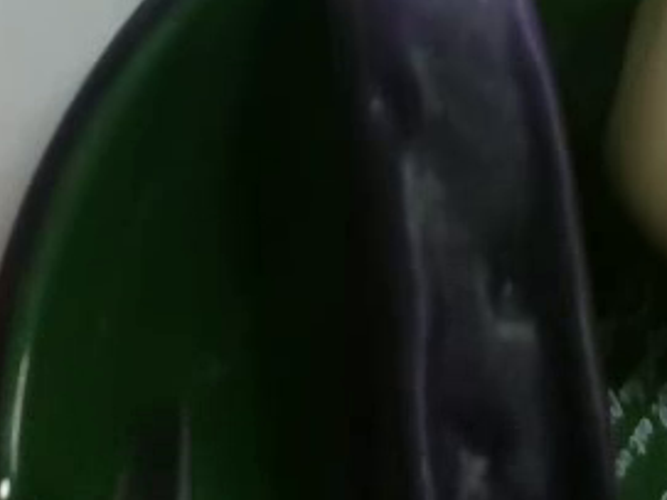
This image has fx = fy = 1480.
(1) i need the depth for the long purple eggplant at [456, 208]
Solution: Somewhere near 7.8 in.
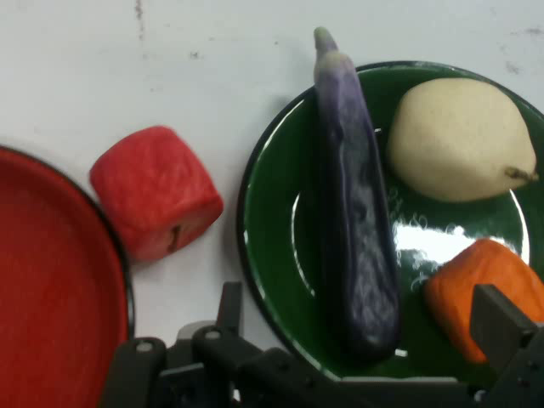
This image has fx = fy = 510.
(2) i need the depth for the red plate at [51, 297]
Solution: Somewhere near 12.3 in.
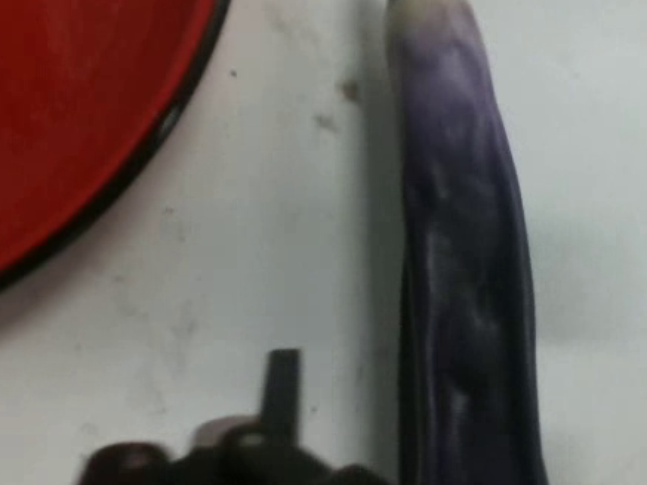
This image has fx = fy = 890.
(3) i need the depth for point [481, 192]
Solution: Somewhere near 8.6 in.
